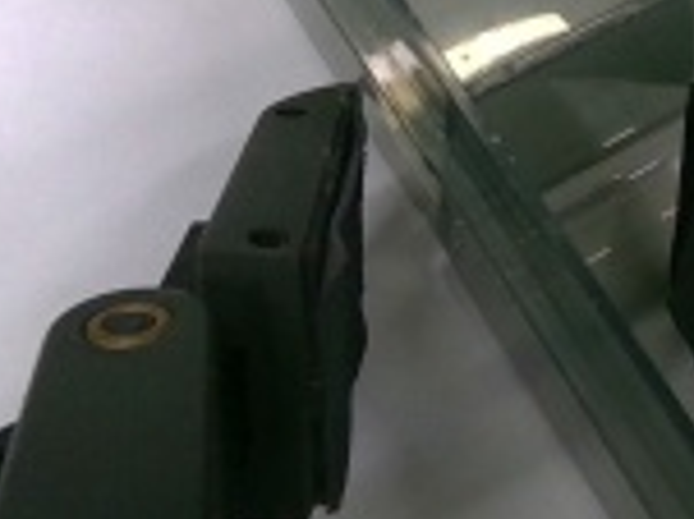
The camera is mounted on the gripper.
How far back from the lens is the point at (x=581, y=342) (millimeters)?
69

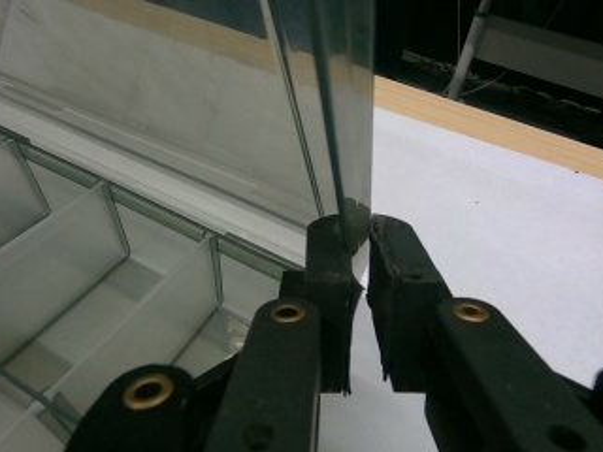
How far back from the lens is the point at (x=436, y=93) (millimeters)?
1662

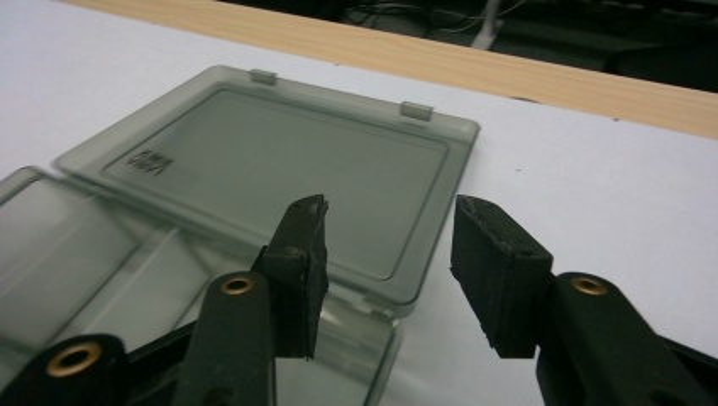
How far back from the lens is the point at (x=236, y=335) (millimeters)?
56

